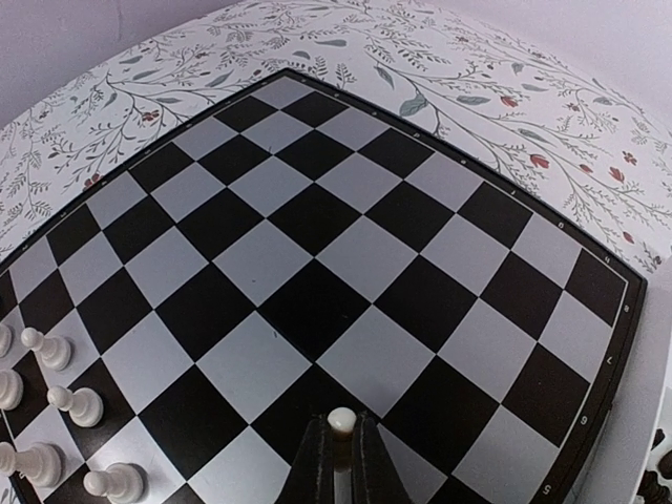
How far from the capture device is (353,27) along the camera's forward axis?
1.093 ft

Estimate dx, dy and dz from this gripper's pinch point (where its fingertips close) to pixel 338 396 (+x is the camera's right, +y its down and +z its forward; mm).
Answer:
(-1, -2, 24)

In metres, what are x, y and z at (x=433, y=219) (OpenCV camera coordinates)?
(0.044, -0.014, 0.161)

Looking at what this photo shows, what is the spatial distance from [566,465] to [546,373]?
0.126ft

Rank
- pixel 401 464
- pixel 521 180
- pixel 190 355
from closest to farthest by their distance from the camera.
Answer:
1. pixel 401 464
2. pixel 190 355
3. pixel 521 180

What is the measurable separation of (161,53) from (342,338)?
1.204 feet

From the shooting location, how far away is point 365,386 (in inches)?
4.68

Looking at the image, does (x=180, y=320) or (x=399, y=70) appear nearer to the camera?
(x=180, y=320)

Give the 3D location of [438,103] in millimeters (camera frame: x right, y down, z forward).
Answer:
(75, -110, 246)

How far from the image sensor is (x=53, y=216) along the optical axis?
0.17 meters

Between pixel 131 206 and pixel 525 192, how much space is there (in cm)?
20.9

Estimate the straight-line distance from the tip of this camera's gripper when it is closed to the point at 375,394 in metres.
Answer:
0.03

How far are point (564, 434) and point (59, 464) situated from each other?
7.69 inches

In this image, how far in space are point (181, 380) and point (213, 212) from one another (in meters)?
0.08

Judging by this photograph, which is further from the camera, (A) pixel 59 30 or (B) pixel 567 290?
(A) pixel 59 30

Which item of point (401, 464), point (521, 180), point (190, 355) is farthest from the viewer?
point (521, 180)

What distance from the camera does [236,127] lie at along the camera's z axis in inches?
7.95

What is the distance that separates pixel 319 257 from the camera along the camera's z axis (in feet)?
0.49

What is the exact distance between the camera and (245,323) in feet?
0.43

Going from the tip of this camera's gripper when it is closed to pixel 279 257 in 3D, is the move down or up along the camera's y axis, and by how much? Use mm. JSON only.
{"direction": "up", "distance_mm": 49}

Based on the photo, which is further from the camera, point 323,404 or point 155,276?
point 155,276

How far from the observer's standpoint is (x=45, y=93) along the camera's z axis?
32.6cm

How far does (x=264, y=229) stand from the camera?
15.8 centimetres

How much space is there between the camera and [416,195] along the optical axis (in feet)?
0.56

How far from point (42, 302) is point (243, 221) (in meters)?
0.11

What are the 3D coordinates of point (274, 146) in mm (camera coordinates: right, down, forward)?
(-35, -57, 191)

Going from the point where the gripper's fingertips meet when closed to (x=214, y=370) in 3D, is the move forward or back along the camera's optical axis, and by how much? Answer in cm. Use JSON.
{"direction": "forward", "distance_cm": 2.8}
